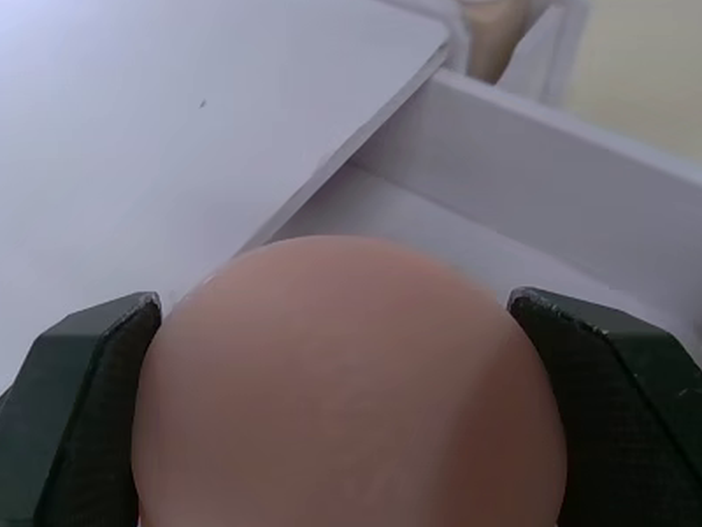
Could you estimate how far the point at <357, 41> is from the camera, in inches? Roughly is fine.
approx. 7 inches
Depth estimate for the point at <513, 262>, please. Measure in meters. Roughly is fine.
approx. 0.18 meters
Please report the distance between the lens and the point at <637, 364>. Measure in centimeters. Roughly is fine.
approx. 7 centimeters
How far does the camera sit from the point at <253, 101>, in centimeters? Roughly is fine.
approx. 15 centimeters
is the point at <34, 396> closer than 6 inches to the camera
yes
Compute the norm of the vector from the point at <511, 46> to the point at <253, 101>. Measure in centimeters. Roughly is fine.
approx. 16 centimeters
